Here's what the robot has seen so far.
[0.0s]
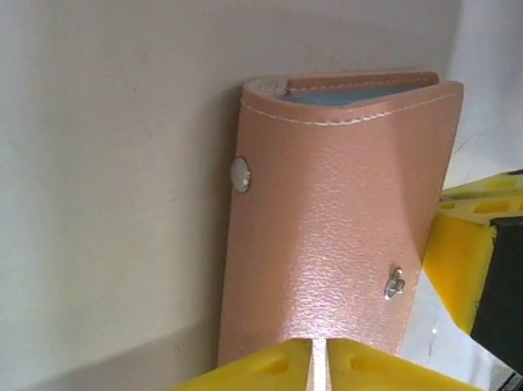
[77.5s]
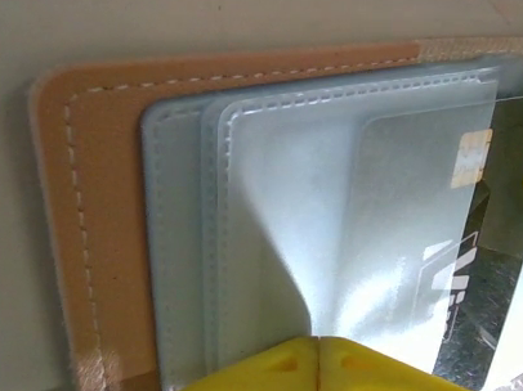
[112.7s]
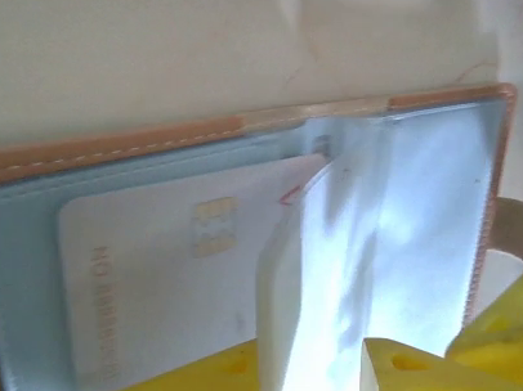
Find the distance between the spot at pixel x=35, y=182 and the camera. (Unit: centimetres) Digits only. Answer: 8.0
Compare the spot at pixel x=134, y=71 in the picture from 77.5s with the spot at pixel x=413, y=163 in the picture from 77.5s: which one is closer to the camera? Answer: spot at pixel x=134, y=71 in the picture from 77.5s
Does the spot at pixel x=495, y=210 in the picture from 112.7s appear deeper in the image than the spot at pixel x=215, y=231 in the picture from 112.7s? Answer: yes
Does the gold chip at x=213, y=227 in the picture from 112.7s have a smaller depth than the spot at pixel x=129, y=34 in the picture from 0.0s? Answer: no
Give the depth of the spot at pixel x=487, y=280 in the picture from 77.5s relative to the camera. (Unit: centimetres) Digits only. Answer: 11.3
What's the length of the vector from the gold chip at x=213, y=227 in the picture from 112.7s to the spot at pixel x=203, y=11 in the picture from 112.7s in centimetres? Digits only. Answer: 4.1
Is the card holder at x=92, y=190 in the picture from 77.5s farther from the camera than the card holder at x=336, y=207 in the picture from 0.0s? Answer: no
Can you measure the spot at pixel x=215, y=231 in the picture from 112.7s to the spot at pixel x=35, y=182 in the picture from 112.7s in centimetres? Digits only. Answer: 3.4
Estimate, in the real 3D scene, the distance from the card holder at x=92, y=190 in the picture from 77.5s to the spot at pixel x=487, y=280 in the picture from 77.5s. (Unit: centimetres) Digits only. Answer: 9.0
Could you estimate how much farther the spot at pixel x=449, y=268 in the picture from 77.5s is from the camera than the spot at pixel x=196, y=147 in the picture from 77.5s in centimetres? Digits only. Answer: 3.7
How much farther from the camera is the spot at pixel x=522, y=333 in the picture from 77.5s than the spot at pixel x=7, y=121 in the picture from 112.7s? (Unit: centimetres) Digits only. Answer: 5.7
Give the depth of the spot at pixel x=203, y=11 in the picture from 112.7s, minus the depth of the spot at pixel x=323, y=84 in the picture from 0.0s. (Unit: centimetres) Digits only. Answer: -2.0
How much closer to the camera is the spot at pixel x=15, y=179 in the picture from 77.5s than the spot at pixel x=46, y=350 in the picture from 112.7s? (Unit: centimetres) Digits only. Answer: 2.3
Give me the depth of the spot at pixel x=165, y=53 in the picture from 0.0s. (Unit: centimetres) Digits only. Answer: 8.5
